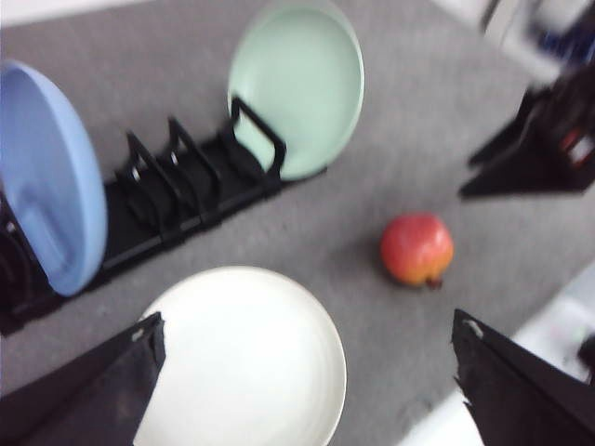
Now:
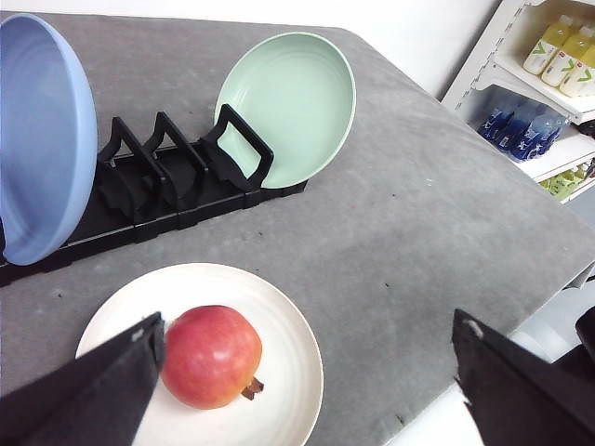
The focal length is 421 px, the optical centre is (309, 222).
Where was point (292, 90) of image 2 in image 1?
[301, 69]
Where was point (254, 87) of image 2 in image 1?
[263, 71]
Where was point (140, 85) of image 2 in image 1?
[157, 80]
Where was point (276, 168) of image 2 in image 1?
[293, 155]
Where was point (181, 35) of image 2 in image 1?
[193, 11]
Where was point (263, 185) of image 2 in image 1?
[281, 176]
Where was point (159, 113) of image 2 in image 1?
[170, 119]
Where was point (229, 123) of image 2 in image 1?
[241, 113]
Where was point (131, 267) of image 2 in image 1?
[164, 277]
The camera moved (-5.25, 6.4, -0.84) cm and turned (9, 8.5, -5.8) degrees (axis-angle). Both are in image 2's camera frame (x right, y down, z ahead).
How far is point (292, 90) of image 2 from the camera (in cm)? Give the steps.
Same point in image 1: (301, 69)
Lens distortion: small
Without the rotation = (301, 69) rotated by (-9, -8.5, 5.8) degrees = (251, 136)
Parallax in y = 136 - 90 = 46 px
Pixels from centre = 136 - 222 = -86 px
Depth = (focal length * move down - pixels from centre * move ahead) / parallax = (421 * 6.4 - (-86) * (-0.84)) / 46 = (2694.4 - 72.24) / 46 = 2622.16 / 46 = 57.0 cm
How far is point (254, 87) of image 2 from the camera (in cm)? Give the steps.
Same point in image 1: (263, 71)
Lens distortion: small
Without the rotation = (263, 71) rotated by (-9, -8.5, 5.8) degrees = (214, 133)
Parallax in y = 133 - 87 = 46 px
Pixels from centre = 133 - 222 = -89 px
Depth = (focal length * move down - pixels from centre * move ahead) / parallax = (421 * 6.4 - (-89) * (-0.84)) / 46 = (2694.4 - 74.76) / 46 = 2619.64 / 46 = 56.9 cm
